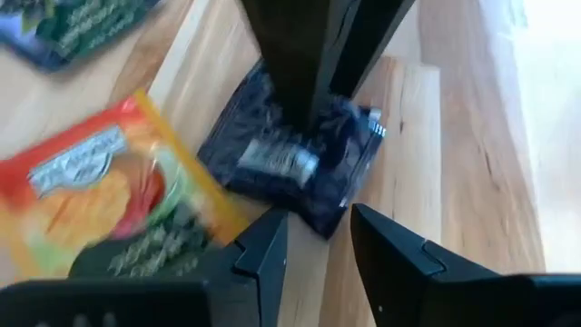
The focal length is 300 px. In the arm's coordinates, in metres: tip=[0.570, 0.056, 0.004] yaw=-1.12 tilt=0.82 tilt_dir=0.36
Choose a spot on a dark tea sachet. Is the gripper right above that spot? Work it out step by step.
Dark tea sachet: pixel (55, 31)
Where the gripper would land: (324, 214)
Error right in the image: about -0.115 m
Error up in the image: about 0.076 m
Image right, in the arm's axes = (cos(yaw), sin(yaw)) = (cos(-1.12), sin(-1.12)) = (0.436, -0.900)
Image up, in the arm's axes = (-sin(yaw), cos(yaw)) = (0.900, 0.436)
Move = error right * image right + error up * image up = -0.115 * (0.436, -0.900) + 0.076 * (0.900, 0.436) = (0.018, 0.137) m
New position = tip + move = (0.570, 0.056) + (0.018, 0.137) = (0.588, 0.193) m
Length of the move = sqrt(0.018^2 + 0.137^2) = 0.138 m
Lined up (within 0.02 m)? 0.138 >= 0.02, so no
